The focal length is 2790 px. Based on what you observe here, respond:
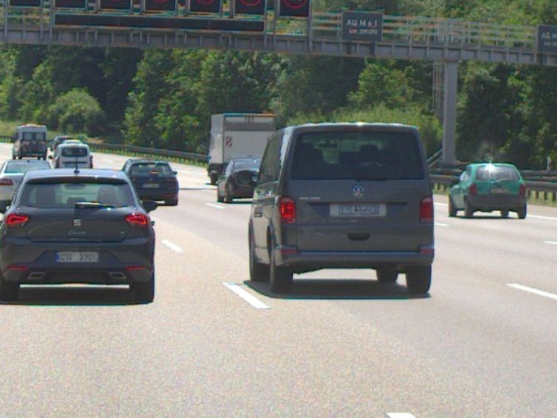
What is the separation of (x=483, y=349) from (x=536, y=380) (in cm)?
307

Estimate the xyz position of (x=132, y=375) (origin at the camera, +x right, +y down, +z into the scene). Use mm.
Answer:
(-1031, 1167, 19695)

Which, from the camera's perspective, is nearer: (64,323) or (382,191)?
(64,323)

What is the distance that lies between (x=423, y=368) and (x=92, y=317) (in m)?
6.65

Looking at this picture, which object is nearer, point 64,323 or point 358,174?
point 64,323

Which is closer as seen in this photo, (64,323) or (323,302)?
(64,323)

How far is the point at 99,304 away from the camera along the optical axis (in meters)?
28.5

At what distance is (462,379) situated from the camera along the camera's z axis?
1942 cm

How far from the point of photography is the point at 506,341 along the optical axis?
77.6 ft

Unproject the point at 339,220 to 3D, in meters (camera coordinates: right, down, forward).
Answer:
(0.66, 0.12, 30.42)

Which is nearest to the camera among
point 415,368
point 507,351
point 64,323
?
point 415,368

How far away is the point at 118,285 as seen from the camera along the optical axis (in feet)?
95.0

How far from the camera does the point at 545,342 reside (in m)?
23.6

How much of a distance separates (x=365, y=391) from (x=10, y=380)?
8.01ft

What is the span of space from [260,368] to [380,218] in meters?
10.5

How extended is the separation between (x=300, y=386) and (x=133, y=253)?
952cm

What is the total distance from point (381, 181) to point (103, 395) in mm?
12702

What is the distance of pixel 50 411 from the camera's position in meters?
16.8

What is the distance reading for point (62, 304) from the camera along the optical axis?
1118 inches

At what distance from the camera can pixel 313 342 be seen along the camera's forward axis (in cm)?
2319

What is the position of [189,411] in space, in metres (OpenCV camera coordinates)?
(-0.54, 1.22, 16.94)

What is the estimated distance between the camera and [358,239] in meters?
30.4

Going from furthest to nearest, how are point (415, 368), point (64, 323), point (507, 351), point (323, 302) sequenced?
point (323, 302) > point (64, 323) > point (507, 351) > point (415, 368)
